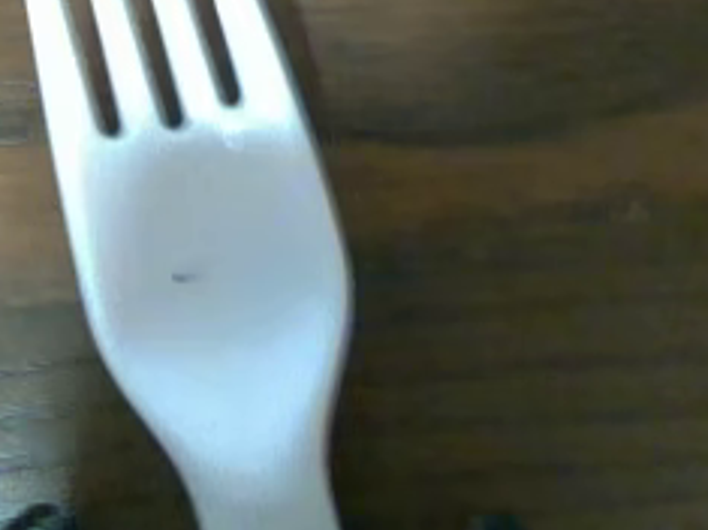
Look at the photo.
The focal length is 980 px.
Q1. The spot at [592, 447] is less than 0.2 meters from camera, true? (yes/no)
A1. yes

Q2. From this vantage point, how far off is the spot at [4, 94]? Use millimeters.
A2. Looks like 98 millimeters.

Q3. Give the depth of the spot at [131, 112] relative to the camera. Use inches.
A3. 3.8 inches, roughly.

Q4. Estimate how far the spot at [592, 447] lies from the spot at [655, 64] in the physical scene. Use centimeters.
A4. Somewhere around 3.9 centimeters.

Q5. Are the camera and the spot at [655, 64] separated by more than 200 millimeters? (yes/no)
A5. no

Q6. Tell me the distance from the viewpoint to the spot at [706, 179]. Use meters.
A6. About 0.101 meters from the camera.

